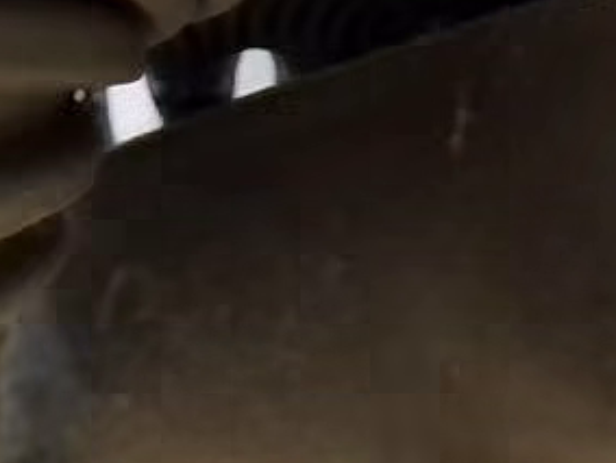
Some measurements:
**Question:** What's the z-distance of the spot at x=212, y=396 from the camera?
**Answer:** 9.3cm

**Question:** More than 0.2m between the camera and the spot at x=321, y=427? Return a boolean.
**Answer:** false

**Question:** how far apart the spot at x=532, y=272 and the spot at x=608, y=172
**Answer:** 1.8cm

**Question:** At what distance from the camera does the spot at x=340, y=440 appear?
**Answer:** 9.8cm

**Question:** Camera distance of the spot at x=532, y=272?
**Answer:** 10.3cm

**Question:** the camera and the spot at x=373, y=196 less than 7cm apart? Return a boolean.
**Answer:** false

